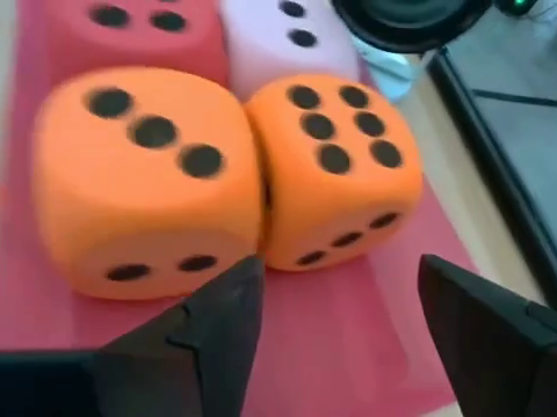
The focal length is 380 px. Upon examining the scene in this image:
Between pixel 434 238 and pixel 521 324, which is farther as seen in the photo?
pixel 434 238

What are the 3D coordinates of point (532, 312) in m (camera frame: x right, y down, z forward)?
(0.047, 0.019, 0.066)

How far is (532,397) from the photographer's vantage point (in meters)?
0.058

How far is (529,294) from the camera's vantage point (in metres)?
0.245

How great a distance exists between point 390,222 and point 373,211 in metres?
0.024

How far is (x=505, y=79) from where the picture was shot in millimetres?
2115

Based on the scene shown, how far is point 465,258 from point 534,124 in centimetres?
214.4

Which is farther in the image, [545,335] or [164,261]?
[164,261]

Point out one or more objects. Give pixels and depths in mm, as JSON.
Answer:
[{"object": "red die", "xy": [132, 29], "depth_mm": 179}, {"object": "pale pink die", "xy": [290, 36], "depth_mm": 211}, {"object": "flat red tray", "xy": [335, 359], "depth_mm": 195}]

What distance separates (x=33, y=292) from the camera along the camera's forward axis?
18.3 centimetres

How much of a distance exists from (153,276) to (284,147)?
78mm

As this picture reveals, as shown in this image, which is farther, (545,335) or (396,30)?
(396,30)

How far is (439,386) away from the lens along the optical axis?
198 mm

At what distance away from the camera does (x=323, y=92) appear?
182mm

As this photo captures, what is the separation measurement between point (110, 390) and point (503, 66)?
2.734 metres

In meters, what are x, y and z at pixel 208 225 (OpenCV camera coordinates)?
(-0.026, 0.006, 0.144)

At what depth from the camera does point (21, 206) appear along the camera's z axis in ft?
0.673

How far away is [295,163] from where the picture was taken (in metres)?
0.159
